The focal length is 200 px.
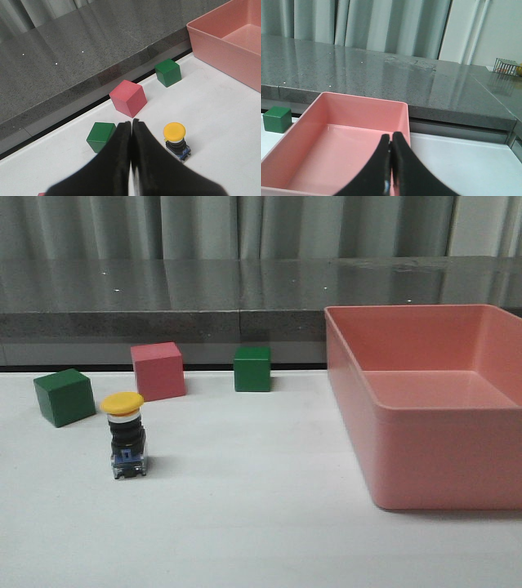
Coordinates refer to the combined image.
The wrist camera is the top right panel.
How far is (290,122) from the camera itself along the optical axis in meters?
0.565

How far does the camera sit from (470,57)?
113.0 cm

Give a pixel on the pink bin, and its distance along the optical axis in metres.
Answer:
(342, 147), 0.506 metres

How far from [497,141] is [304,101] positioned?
23.32 inches

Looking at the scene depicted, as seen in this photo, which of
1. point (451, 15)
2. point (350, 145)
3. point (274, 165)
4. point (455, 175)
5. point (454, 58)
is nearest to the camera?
point (274, 165)

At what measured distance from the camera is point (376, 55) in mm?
1089

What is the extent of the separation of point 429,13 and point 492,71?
472 millimetres

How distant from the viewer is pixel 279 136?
523 millimetres

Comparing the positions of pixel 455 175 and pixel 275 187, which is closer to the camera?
pixel 275 187

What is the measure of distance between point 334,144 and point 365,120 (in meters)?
0.109

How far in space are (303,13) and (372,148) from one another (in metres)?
0.956

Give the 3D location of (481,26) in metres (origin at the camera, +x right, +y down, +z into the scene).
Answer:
(0.465, -0.356, 1.065)

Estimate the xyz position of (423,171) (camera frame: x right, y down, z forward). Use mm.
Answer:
(11, 29, 75)

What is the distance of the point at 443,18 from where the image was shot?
3.659 ft

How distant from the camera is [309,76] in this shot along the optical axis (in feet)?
2.207

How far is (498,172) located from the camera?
502mm

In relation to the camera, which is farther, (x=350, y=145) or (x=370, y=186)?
(x=350, y=145)

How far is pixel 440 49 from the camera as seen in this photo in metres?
1.179
